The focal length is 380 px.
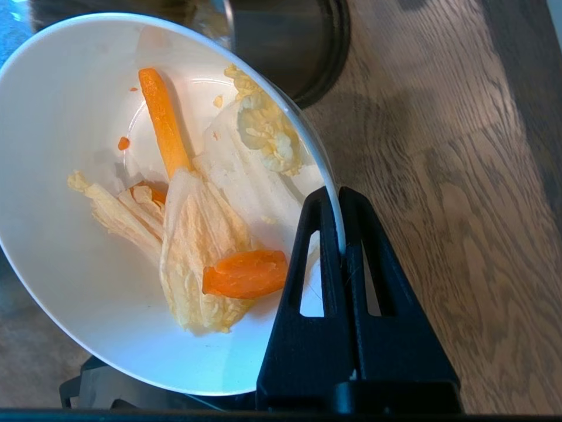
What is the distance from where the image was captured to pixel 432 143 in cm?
53.3

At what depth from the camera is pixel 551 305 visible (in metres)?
0.56

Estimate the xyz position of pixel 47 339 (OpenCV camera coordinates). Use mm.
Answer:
(-702, 385, 1173)

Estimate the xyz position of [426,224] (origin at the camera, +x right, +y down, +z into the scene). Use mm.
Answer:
(230, 22, 581)

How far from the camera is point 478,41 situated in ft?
1.53

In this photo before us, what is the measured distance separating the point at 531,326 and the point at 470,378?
15.9 cm

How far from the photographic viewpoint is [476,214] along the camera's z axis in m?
0.55

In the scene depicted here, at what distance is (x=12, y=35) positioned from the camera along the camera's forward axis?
0.75m

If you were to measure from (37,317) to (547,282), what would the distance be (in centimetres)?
129.0

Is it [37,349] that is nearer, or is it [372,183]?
[372,183]

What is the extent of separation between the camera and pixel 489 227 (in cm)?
54.7

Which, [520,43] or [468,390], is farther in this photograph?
[468,390]

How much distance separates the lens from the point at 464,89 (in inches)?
19.44

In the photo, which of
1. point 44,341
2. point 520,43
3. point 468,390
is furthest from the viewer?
point 44,341

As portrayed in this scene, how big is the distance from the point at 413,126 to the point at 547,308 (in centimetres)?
35.7

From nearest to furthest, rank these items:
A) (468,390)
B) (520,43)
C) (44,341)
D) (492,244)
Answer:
(520,43) → (492,244) → (468,390) → (44,341)

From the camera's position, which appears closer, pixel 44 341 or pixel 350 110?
pixel 350 110

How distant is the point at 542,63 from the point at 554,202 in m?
0.19

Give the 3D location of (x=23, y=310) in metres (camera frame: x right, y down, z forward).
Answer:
(-0.760, 0.294, 1.156)

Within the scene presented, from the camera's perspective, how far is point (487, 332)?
61.4cm

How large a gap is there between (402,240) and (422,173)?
119mm

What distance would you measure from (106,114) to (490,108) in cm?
49.6

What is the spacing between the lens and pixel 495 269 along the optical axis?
567 millimetres
